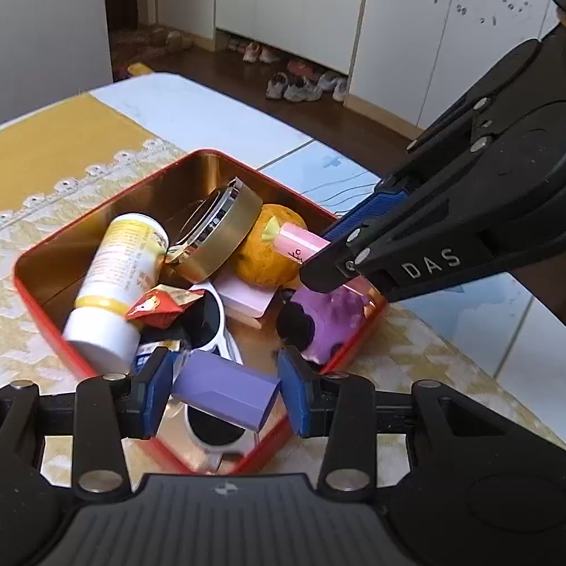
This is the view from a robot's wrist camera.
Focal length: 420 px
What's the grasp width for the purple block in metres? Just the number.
0.020
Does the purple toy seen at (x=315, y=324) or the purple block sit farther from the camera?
purple toy
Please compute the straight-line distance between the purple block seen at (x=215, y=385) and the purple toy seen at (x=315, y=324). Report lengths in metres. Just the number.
0.110
